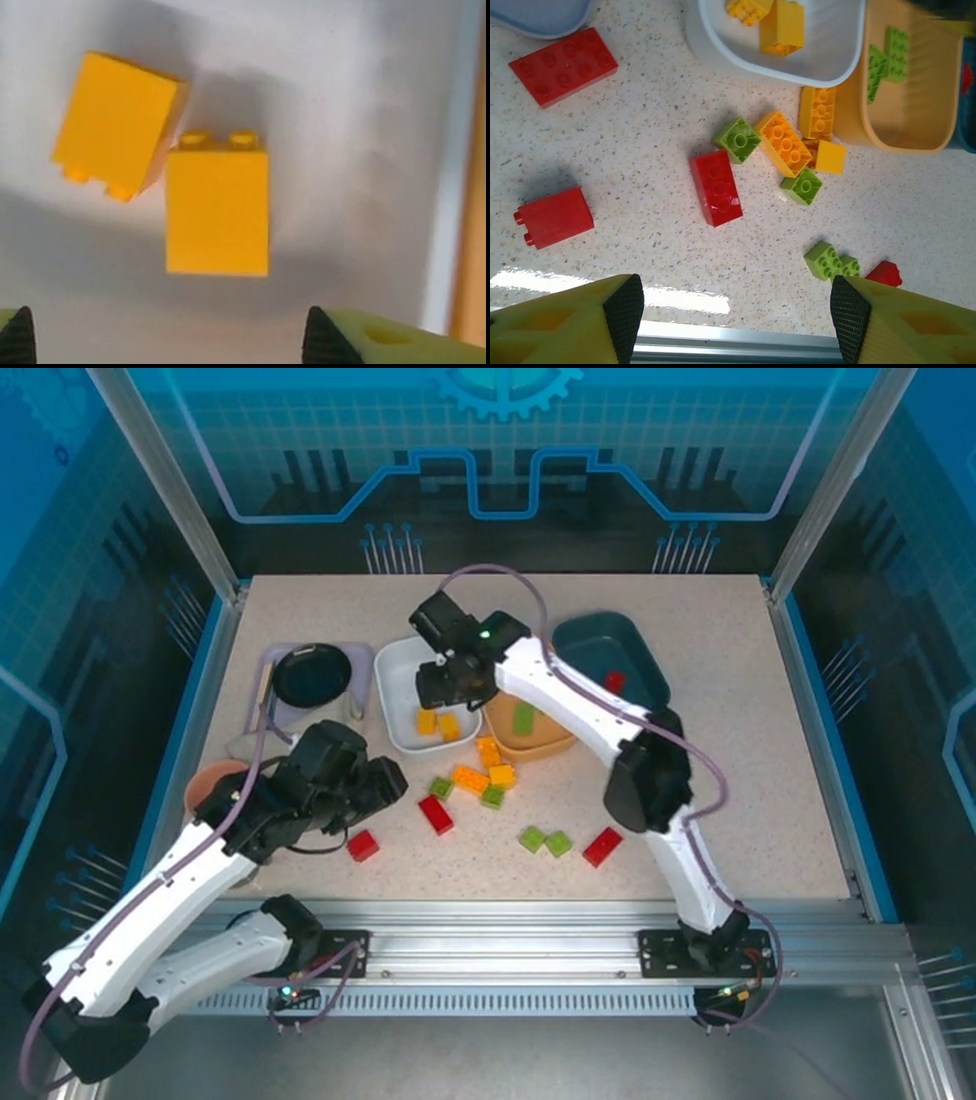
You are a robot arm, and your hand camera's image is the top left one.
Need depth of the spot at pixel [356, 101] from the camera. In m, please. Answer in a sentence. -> From where the picture was taken, the spot at pixel [356, 101] is about 0.200 m away.
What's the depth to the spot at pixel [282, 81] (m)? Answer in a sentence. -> The z-distance from the camera to the spot at pixel [282, 81] is 0.202 m.
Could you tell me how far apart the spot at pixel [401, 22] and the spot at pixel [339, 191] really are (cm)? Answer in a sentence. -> A straight line from the spot at pixel [401, 22] to the spot at pixel [339, 191] would be 6.0 cm long.
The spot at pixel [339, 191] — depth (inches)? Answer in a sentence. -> The range from the camera to the spot at pixel [339, 191] is 8.1 in.
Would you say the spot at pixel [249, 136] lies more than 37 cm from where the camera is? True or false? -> False.
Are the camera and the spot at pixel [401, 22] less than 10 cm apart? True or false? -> False.
